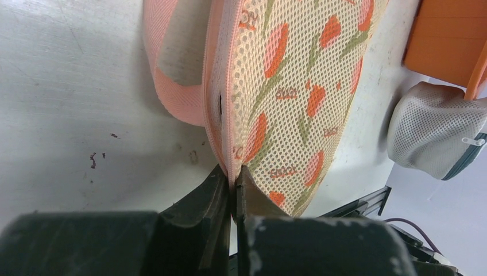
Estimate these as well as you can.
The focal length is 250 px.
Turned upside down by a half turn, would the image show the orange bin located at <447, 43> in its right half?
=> no
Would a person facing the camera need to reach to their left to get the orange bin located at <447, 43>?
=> yes
